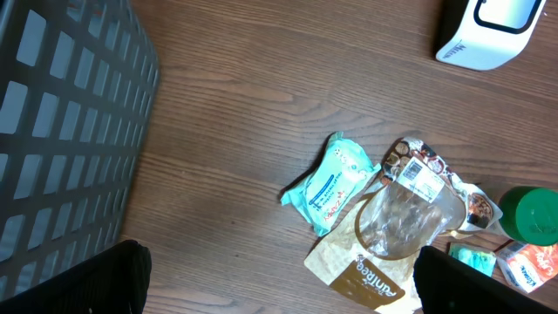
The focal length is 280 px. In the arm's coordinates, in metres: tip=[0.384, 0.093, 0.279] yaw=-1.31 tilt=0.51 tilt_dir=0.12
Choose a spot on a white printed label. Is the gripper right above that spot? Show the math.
White printed label: at (417, 178)
Where the gripper would land: (262, 193)
Error right in the image ≈ 0.192 m
Error up in the image ≈ 0.022 m
Image right, in the arm's axes = (cos(yaw), sin(yaw)) = (cos(-1.31), sin(-1.31)) = (0.258, -0.966)
Image up, in the arm's axes = (-sin(yaw), cos(yaw)) = (0.966, 0.258)
Move = error right * image right + error up * image up = 0.192 * (0.258, -0.966) + 0.022 * (0.966, 0.258) = (0.071, -0.180) m
Target = tip + move = (0.384, 0.093) + (0.071, -0.180) = (0.455, -0.087) m
Distance to move = sqrt(0.071^2 + (-0.180)^2) = 0.193 m
Lined up (within 0.02 m)? 0.193 >= 0.02, so no
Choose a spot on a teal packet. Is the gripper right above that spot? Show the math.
Teal packet: at (320, 194)
Where the gripper would land: (262, 193)
Error right in the image ≈ 0.071 m
Error up in the image ≈ 0.001 m
Image right, in the arm's axes = (cos(yaw), sin(yaw)) = (cos(-1.31), sin(-1.31)) = (0.258, -0.966)
Image up, in the arm's axes = (-sin(yaw), cos(yaw)) = (0.966, 0.258)
Move = error right * image right + error up * image up = 0.071 * (0.258, -0.966) + 0.001 * (0.966, 0.258) = (0.019, -0.068) m
Target = tip + move = (0.384, 0.093) + (0.019, -0.068) = (0.403, 0.025) m
Distance to move = sqrt(0.019^2 + (-0.068)^2) = 0.071 m
Lined up (within 0.02 m)? 0.071 >= 0.02, so no
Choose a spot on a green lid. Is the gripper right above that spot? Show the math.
Green lid: at (527, 203)
Where the gripper would land: (262, 193)
Error right in the image ≈ 0.295 m
Error up in the image ≈ -0.004 m
Image right, in the arm's axes = (cos(yaw), sin(yaw)) = (cos(-1.31), sin(-1.31)) = (0.258, -0.966)
Image up, in the arm's axes = (-sin(yaw), cos(yaw)) = (0.966, 0.258)
Move = error right * image right + error up * image up = 0.295 * (0.258, -0.966) + (-0.004) * (0.966, 0.258) = (0.072, -0.286) m
Target = tip + move = (0.384, 0.093) + (0.072, -0.286) = (0.456, -0.193) m
Distance to move = sqrt(0.072^2 + (-0.286)^2) = 0.295 m
Lined up (within 0.02 m)? 0.295 >= 0.02, so no
